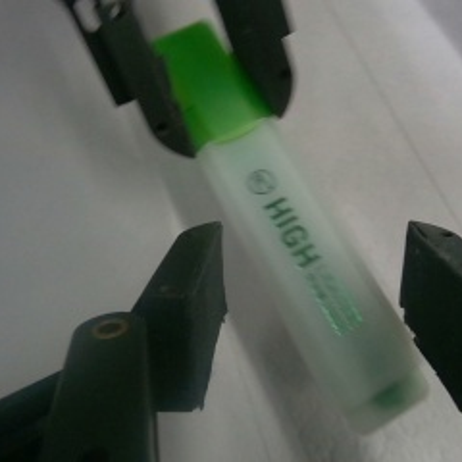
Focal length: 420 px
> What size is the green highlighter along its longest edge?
122 mm.
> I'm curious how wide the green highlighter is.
21 mm.
